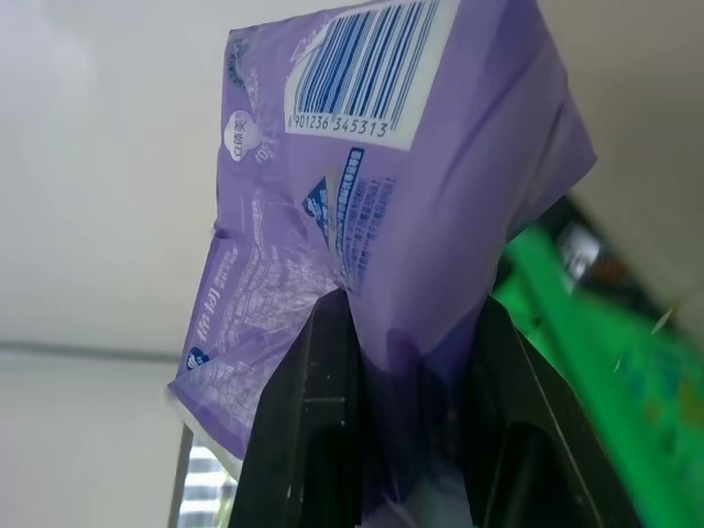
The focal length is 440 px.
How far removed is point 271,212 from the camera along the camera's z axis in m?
0.124

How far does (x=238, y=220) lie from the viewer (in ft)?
0.457

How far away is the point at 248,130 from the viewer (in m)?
0.132

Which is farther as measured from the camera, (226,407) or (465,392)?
(226,407)

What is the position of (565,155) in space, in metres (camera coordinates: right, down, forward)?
(0.035, -0.018, 0.070)

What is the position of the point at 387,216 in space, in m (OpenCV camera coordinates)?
(0.005, -0.007, 0.066)

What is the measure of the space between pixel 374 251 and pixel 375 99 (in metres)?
0.027

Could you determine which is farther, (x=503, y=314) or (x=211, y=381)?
(x=211, y=381)

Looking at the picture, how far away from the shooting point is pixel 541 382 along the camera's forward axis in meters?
0.062

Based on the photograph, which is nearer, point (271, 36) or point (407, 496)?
point (407, 496)

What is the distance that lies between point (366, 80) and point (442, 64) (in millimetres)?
16

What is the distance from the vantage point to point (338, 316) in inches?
2.84

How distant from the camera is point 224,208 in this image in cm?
14.8

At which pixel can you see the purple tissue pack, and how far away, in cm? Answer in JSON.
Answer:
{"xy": [396, 187], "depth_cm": 6.6}

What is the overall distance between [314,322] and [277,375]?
0.011 metres

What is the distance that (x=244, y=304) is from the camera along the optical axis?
0.129 m

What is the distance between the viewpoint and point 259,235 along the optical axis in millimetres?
129
